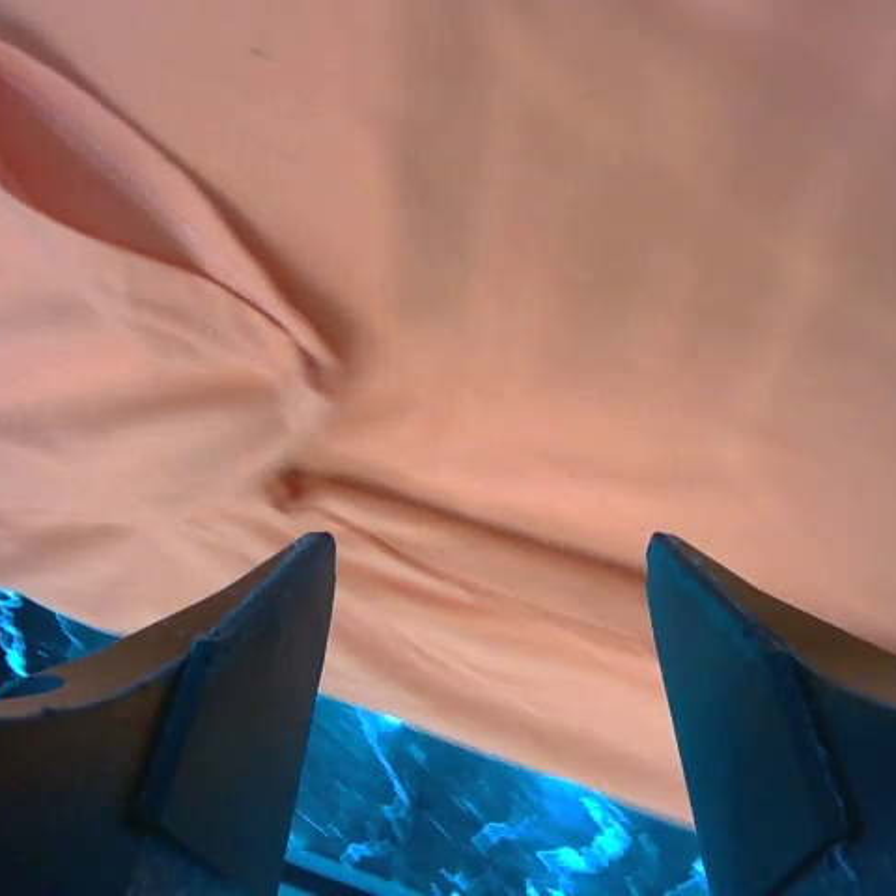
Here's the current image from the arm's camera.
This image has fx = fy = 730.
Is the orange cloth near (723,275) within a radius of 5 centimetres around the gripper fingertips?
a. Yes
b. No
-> b.
